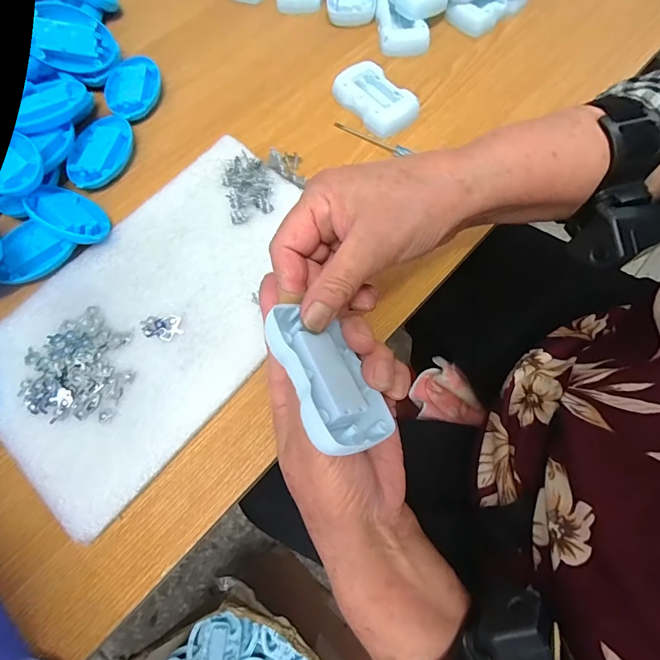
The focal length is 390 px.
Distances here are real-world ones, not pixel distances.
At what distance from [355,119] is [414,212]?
244 mm

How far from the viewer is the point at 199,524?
26.0 cm

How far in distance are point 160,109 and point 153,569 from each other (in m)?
0.428

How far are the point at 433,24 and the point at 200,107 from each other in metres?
0.276

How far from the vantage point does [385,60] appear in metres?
0.423

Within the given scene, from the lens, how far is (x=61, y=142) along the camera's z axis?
1.198 feet

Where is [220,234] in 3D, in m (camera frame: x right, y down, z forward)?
(-0.095, -0.083, 0.335)

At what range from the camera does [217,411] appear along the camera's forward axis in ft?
0.937

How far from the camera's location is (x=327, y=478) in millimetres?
198

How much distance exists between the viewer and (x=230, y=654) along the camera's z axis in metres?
0.699

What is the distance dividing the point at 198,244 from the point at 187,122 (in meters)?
0.159

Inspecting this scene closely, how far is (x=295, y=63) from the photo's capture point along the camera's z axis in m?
0.440

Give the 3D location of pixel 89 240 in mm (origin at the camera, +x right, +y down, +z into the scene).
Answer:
(-201, -75, 322)

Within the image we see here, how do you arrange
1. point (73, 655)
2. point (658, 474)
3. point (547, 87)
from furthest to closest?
point (547, 87) → point (73, 655) → point (658, 474)

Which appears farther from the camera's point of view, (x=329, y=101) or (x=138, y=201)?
(x=329, y=101)

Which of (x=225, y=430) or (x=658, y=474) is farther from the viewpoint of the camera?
(x=225, y=430)

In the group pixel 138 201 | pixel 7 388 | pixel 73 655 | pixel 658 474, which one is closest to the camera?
pixel 658 474

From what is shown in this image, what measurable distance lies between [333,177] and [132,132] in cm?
28.5

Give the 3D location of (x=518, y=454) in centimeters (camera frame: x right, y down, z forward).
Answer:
(14.8, 9.8, 30.3)

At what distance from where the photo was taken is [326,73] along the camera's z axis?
1.403 feet

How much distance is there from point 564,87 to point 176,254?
0.428m

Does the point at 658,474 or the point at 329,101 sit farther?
the point at 329,101

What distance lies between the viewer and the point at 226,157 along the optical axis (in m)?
0.365
